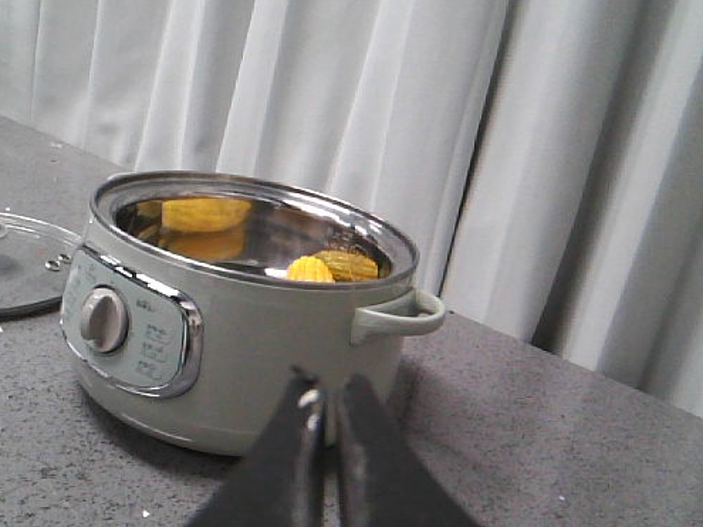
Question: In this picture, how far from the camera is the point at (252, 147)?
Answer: 37 inches

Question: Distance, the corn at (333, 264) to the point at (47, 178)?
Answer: 21 inches

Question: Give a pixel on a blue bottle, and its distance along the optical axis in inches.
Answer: I don't see a blue bottle.

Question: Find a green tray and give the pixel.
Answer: I can't answer that: there isn't a green tray in the photo.

